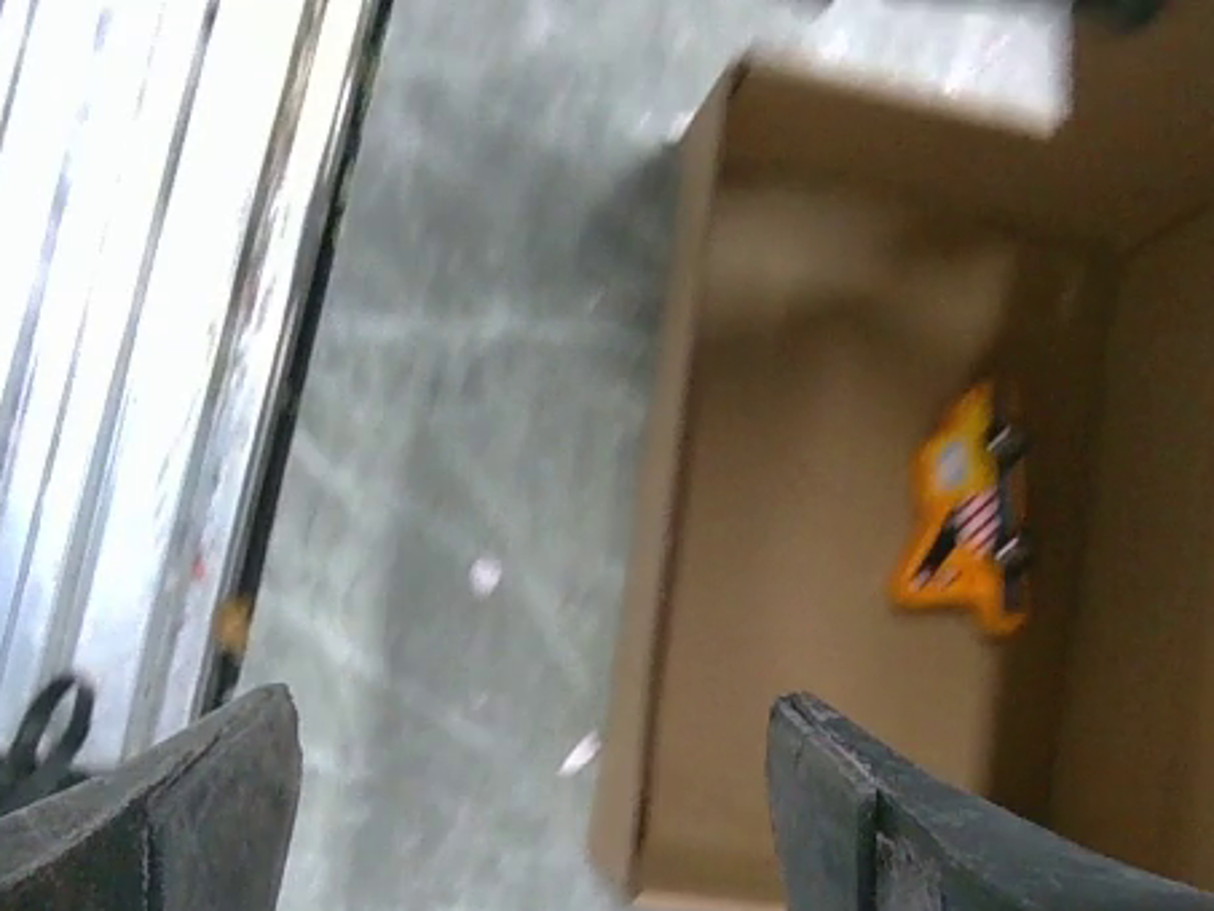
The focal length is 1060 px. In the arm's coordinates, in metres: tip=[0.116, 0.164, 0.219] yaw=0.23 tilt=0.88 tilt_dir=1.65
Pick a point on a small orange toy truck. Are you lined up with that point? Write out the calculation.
Small orange toy truck: pixel (968, 558)
Going straight down, the gripper lands at: (450, 626)
Error right in the image ≈ 0.184 m
Error up in the image ≈ 0.025 m
Image right, in the arm's axes = (cos(yaw), sin(yaw)) = (cos(0.23), sin(0.23)) = (0.974, 0.228)
Image up, in the arm's axes = (-sin(yaw), cos(yaw)) = (-0.228, 0.974)
Move = error right × image right + error up × image up = 0.184 × (0.974, 0.228) + 0.025 × (-0.228, 0.974) = (0.174, 0.066) m
Goal = tip + move = (0.116, 0.164) + (0.174, 0.066) = (0.290, 0.230) m
Distance to move = √(0.174² + 0.066²) = 0.186 m
Lined up (within 0.02 m)? 0.186 ≥ 0.02, so no
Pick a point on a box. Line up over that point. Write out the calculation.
Box: pixel (1172, 269)
Going straight down, the gripper lands at: (450, 626)
Error right in the image ≈ 0.247 m
Error up in the image ≈ 0.126 m
Image right, in the arm's axes = (cos(yaw), sin(yaw)) = (cos(0.23), sin(0.23)) = (0.974, 0.228)
Image up, in the arm's axes = (-sin(yaw), cos(yaw)) = (-0.228, 0.974)
Move = error right × image right + error up × image up = 0.247 × (0.974, 0.228) + 0.126 × (-0.228, 0.974) = (0.212, 0.179) m
Goal = tip + move = (0.116, 0.164) + (0.212, 0.179) = (0.328, 0.343) m
Distance to move = √(0.212² + 0.179²) = 0.277 m
Already lined up (within 0.02 m)? 0.277 ≥ 0.02, so no
